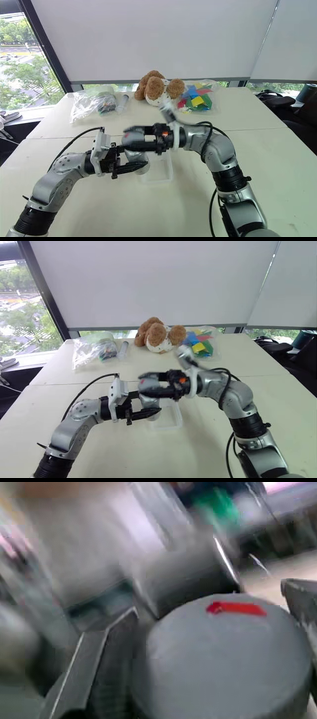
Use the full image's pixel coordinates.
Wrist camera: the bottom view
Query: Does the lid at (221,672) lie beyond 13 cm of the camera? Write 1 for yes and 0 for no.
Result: 0
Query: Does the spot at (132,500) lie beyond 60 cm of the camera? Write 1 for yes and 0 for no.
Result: 1
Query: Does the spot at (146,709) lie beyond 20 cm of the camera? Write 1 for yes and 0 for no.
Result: 0
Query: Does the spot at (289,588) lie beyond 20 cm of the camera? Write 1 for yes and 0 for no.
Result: 0
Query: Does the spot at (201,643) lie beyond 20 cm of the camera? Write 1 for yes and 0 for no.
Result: 0
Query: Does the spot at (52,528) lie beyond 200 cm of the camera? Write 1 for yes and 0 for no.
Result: 0
